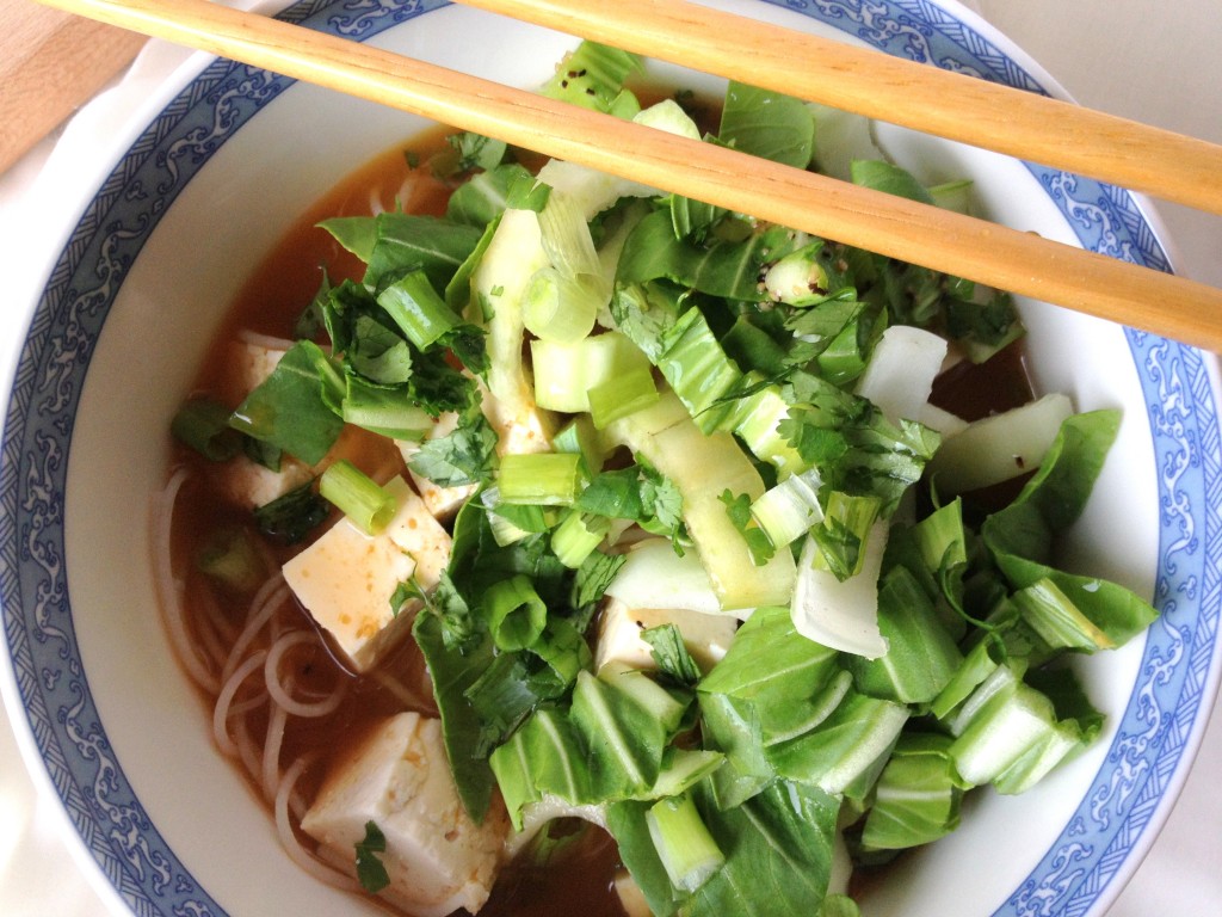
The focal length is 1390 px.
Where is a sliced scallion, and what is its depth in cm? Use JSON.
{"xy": [683, 843], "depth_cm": 21.1}
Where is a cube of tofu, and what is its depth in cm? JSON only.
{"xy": [369, 576], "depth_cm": 23.3}
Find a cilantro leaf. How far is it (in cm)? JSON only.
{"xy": [458, 453], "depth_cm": 22.2}
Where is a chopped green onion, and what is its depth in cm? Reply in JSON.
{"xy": [580, 368], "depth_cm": 20.9}
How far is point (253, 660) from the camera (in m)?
0.239
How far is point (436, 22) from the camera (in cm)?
21.9
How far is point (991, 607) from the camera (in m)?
0.206
